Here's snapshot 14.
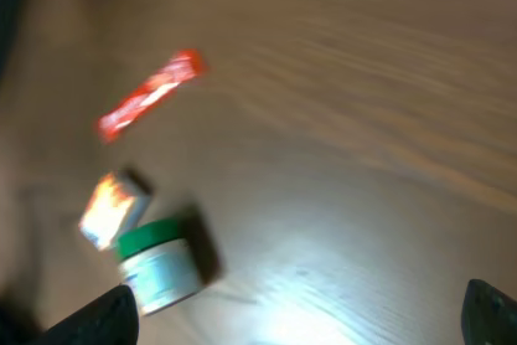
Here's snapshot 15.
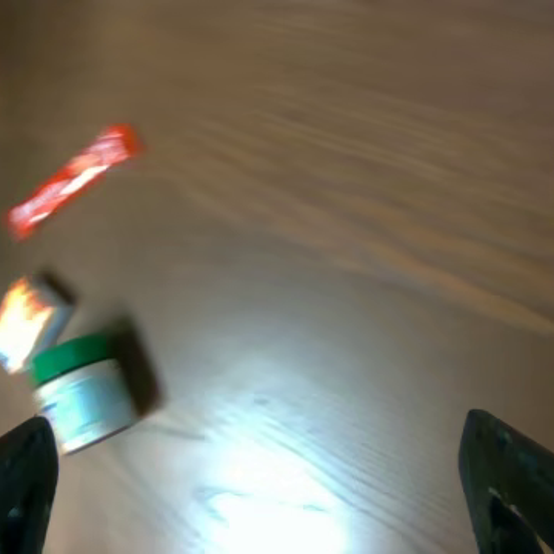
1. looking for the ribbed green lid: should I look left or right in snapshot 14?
left
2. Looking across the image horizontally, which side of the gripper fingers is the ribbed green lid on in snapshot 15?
left
